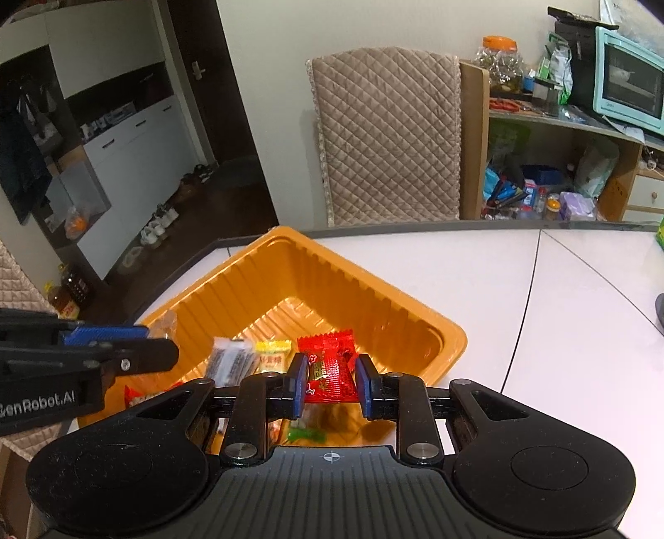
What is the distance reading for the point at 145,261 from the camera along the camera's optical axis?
185.5cm

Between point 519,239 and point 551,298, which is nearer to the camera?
point 551,298

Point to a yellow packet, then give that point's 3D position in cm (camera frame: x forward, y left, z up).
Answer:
[273, 357], at (26.0, 5.0, -6.0)

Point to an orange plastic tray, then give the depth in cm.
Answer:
(345, 274), 25.0 cm

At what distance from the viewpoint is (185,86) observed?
7.111 ft

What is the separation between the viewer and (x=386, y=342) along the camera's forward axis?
0.241 meters

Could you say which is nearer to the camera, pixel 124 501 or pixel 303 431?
pixel 124 501

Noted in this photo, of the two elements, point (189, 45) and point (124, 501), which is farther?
point (189, 45)

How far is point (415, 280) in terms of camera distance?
32.3 centimetres

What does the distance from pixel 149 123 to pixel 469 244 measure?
2.565 meters

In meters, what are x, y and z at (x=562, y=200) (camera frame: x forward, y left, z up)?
(0.791, -0.763, 0.285)

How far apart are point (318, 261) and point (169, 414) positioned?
207 mm

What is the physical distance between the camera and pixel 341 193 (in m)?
0.959

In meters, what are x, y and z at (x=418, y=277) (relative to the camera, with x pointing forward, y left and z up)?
(0.325, -0.093, 0.010)

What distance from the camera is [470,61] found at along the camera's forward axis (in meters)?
0.718

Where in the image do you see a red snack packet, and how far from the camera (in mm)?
(330,369), 142 mm

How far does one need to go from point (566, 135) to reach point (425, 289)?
1.162m

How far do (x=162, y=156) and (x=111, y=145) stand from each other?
57.7 centimetres

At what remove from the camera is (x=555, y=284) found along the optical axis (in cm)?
28.1

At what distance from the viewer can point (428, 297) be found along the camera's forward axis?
0.303 metres
